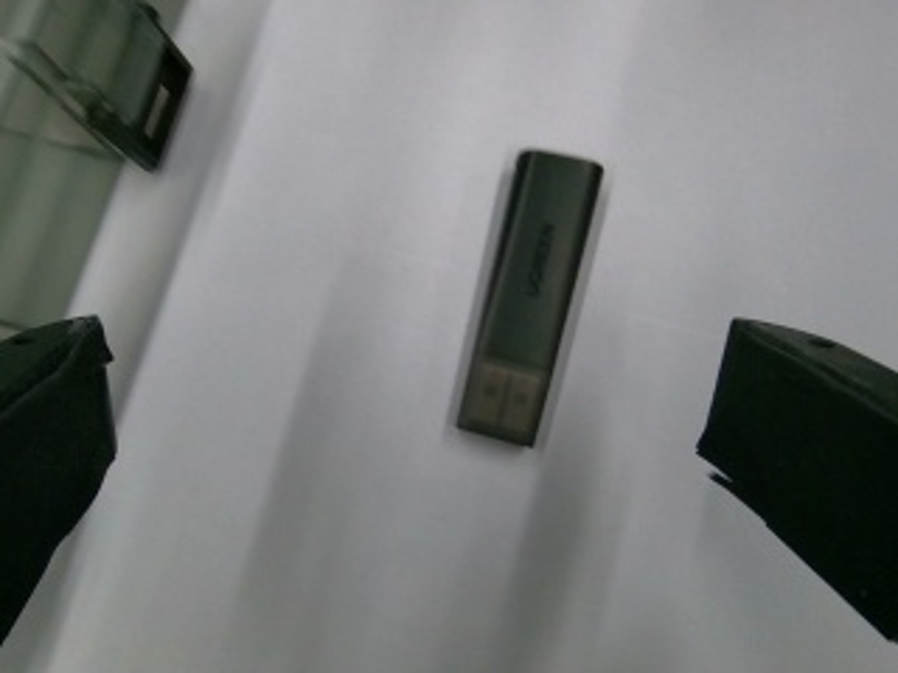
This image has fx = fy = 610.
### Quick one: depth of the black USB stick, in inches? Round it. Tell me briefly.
It's roughly 5 inches from the lens.

